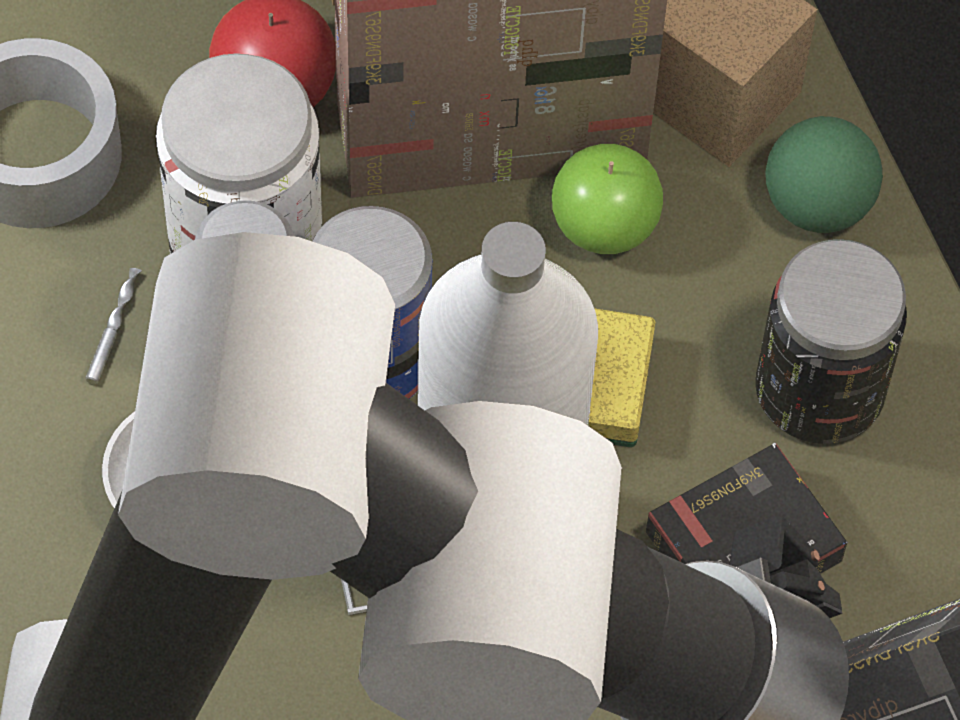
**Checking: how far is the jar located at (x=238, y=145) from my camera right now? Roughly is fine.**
about 1.8 m

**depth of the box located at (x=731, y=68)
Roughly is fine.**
about 1.9 m

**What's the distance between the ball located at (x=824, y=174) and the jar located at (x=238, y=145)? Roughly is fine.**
about 0.3 m

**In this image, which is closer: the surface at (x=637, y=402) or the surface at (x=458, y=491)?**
the surface at (x=458, y=491)

